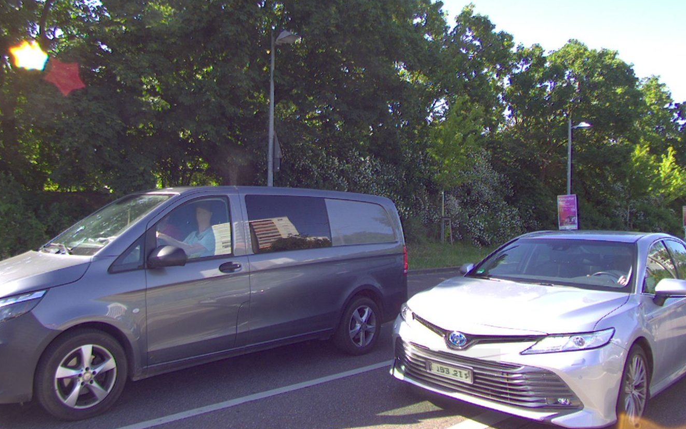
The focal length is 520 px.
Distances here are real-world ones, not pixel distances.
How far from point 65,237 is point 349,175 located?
1695cm

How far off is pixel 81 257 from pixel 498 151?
97.8 feet

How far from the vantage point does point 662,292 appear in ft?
15.2

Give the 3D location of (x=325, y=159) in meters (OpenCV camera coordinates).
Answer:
(-0.80, -2.33, 22.98)

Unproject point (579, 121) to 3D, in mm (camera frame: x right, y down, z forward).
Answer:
(12648, -4833, 29768)

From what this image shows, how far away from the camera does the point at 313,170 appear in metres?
19.7

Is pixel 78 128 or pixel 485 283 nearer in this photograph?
pixel 485 283

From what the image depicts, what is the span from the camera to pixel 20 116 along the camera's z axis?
11.0 m

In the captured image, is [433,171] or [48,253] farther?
[433,171]

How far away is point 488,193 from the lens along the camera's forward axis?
2712cm

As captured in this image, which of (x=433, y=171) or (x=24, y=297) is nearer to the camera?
(x=24, y=297)

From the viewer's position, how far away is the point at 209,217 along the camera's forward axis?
503 cm

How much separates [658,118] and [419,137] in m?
34.9

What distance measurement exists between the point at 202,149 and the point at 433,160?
1416 cm

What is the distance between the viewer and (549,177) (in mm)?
36362

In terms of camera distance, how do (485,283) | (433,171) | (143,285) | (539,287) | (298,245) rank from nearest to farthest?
1. (143,285)
2. (539,287)
3. (485,283)
4. (298,245)
5. (433,171)

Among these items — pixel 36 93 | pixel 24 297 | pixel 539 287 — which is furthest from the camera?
pixel 36 93

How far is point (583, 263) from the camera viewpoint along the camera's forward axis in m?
6.91

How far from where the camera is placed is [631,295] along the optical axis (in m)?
4.29

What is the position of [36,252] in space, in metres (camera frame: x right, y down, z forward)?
(-2.88, 0.34, 4.54)

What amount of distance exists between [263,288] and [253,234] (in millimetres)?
526

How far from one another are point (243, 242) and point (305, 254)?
2.53 feet

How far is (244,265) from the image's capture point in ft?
15.7
